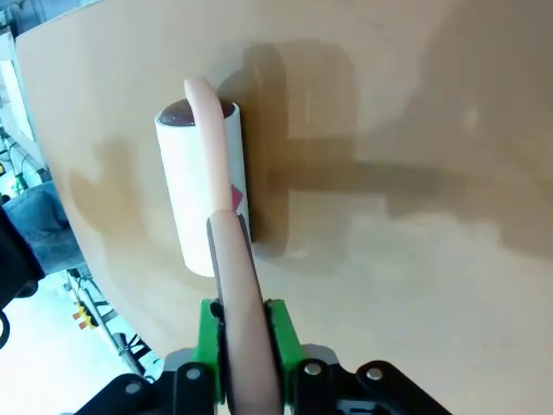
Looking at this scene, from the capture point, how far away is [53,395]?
2.681 metres

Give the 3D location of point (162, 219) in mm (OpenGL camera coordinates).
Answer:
(-106, -11, -359)

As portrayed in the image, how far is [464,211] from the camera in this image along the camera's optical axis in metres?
0.142

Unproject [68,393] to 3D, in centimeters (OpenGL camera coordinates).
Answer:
(-173.5, -155.0, -273.6)

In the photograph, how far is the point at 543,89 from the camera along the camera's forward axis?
0.335 feet

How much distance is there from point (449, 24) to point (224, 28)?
0.390ft

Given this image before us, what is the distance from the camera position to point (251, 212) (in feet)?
0.812

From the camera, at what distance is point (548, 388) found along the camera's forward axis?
133 millimetres

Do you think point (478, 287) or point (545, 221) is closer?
point (545, 221)

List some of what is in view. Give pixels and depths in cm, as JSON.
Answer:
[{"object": "lint roller", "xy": [209, 195], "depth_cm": 17.9}]

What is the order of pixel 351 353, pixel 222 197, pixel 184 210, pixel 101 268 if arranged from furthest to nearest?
pixel 101 268 → pixel 351 353 → pixel 184 210 → pixel 222 197

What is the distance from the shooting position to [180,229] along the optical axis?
0.212 metres

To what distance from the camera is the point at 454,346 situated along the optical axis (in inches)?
6.64

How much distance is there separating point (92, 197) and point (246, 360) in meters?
0.464

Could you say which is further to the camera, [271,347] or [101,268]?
[101,268]

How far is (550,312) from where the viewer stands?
0.125 meters

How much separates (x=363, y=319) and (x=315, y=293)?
35mm

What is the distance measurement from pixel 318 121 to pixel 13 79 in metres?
1.667
